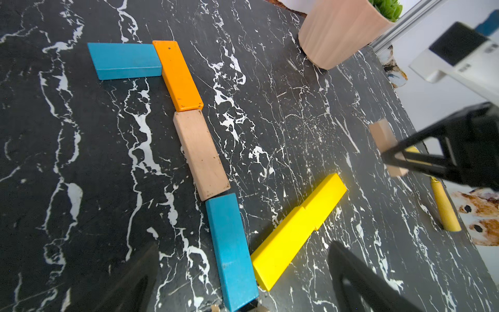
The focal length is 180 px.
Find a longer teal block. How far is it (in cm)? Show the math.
Pixel: (238, 282)
Edge pixels: (215, 255), (248, 249)
Apparent span = sqrt((248 - 215)^2 + (255 - 249)^2) = 34 px
Physical span: about 3.1 cm
Depth = focal length * physical span / apparent span = 180 * 3.1 / 34 = 16.4 cm
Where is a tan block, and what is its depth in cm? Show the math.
Pixel: (212, 183)
Edge pixels: (185, 111), (216, 194)
Apparent span = sqrt((216 - 185)^2 + (194 - 111)^2) = 89 px
Physical span: about 8.8 cm
Depth = focal length * physical span / apparent span = 180 * 8.8 / 89 = 17.8 cm
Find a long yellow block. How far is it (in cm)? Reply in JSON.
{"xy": [274, 254], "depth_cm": 17.7}
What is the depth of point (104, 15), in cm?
19.7
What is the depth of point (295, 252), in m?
0.190
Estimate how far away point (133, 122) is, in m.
0.174
